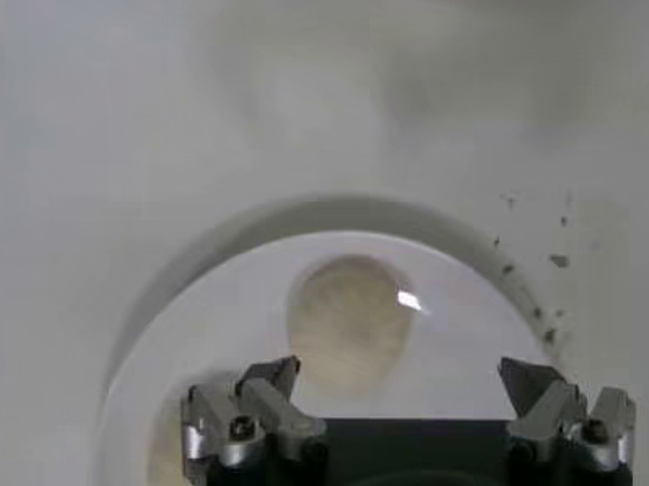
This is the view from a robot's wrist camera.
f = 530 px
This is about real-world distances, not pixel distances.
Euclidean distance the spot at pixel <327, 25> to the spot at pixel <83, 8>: 6.2in
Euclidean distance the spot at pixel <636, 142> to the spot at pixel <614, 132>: 0.8in
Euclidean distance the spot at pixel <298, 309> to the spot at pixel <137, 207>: 5.0in
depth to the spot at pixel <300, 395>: 14.5in
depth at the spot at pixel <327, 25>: 14.5in
